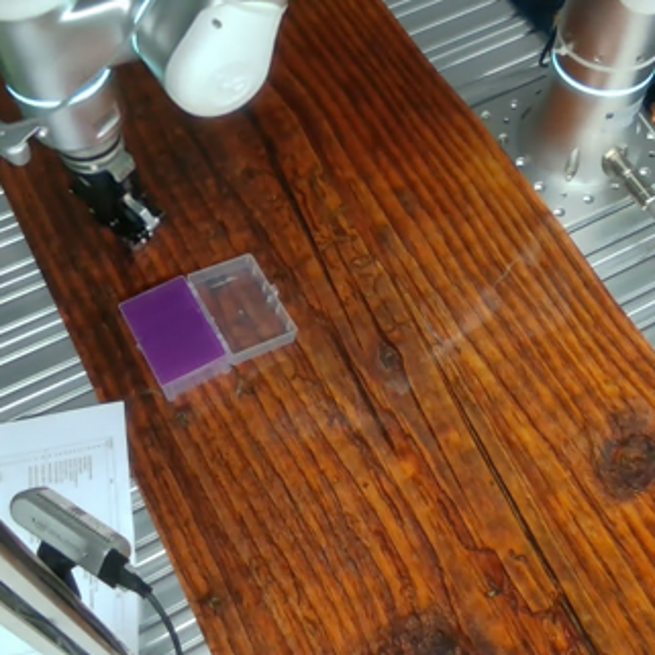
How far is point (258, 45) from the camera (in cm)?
80.3
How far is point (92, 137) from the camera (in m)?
0.929
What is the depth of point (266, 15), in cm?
78.3
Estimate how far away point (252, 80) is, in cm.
82.9
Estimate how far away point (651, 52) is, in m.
1.061
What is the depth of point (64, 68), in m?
0.839
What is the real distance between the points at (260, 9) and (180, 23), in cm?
6.8
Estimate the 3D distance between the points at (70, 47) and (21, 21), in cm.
5.1
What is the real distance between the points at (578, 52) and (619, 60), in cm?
4.7
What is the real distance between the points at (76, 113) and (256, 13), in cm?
22.8
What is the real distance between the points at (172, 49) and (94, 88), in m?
0.146
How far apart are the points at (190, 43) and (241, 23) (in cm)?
4.6
